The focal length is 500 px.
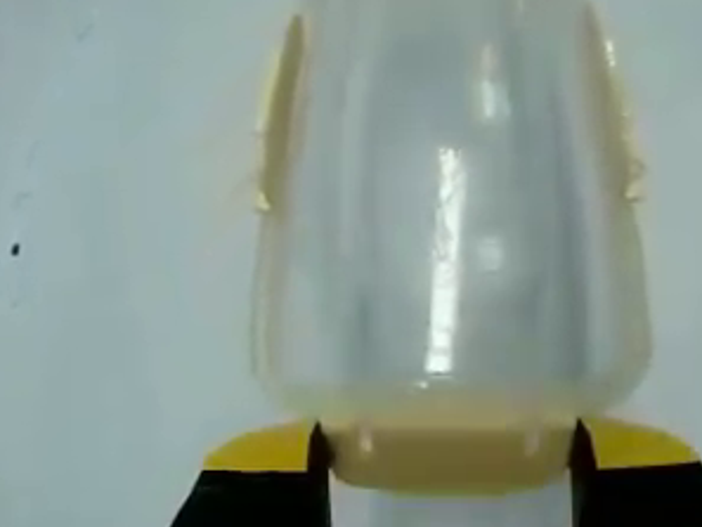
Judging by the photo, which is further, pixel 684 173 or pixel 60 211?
pixel 60 211

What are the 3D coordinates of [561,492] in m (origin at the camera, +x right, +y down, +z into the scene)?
(0.092, 0.112, 0.205)

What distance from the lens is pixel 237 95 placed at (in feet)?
1.038

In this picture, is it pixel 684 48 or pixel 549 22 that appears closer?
pixel 549 22

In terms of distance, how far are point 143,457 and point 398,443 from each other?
21.6 cm

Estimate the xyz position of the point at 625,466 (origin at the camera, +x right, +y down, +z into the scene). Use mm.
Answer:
(51, 42, 82)

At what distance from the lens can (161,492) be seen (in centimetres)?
26.1

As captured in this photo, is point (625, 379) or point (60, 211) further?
point (60, 211)

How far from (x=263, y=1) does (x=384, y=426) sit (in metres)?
0.327

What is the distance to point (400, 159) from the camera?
216mm

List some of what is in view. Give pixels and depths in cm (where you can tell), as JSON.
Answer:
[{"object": "white table", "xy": [53, 232], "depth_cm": 33.7}, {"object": "clear plastic container", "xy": [447, 187]}, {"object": "yellow end latch", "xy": [447, 459], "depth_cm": 12.1}]

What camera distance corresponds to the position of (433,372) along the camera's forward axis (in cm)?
19.4

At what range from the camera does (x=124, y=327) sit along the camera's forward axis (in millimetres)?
296

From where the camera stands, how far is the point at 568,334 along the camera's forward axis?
0.190 m

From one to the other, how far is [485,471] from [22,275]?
370mm

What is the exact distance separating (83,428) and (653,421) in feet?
1.088

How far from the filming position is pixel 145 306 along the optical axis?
29.4 cm

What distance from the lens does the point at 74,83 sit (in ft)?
1.249
